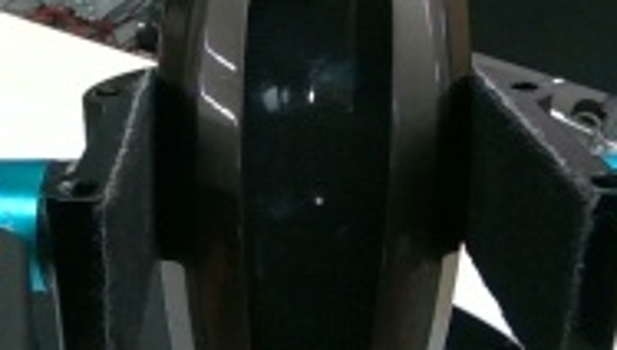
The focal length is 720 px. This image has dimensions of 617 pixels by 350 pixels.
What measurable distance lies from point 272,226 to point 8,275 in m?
0.038

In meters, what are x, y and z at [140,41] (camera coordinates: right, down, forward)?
(-0.355, -0.280, 1.458)

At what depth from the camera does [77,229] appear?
0.069m

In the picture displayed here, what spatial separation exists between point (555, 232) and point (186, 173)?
0.044m

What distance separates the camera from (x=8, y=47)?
43.8 cm

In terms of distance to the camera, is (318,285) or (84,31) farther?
(84,31)

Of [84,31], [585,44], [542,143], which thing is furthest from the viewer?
[84,31]

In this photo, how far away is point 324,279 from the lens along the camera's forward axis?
9.7cm

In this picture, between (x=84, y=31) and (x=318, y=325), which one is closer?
(x=318, y=325)

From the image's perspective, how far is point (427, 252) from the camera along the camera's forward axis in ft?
0.324

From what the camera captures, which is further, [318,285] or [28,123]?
[28,123]

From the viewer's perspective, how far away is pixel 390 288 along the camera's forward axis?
0.099m

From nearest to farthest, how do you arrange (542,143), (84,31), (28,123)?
(542,143), (28,123), (84,31)

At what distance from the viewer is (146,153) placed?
88 millimetres

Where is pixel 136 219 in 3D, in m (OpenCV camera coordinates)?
(-0.020, 0.005, 0.082)

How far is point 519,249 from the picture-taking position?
0.278ft

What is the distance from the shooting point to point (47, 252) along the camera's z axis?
7.4 centimetres

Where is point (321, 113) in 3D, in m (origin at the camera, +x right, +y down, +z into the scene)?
(0.001, -0.008, 0.092)

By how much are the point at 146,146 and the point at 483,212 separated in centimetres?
4.3

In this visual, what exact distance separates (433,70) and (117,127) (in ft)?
0.132

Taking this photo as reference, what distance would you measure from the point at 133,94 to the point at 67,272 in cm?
2.7

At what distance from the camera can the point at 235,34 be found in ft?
0.291

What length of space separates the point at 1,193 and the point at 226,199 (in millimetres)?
28
